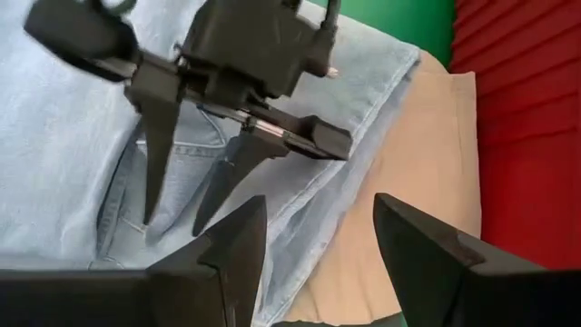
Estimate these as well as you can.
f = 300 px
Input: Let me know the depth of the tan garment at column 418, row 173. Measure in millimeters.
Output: 304 mm
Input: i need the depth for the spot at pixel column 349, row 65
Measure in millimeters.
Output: 294 mm
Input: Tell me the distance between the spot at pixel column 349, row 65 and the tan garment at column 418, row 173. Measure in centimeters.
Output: 13.1 cm
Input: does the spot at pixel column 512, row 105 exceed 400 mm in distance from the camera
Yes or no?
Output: no
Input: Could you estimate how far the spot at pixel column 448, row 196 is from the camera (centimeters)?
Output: 30.7 cm
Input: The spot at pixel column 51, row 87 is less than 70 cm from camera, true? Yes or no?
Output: yes
